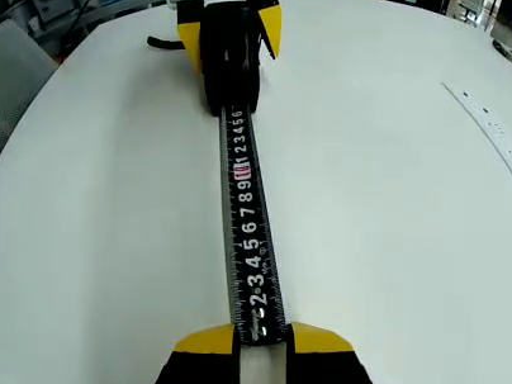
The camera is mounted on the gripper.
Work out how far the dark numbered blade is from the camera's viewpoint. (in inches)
4.6 inches
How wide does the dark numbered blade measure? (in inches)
0.9 inches
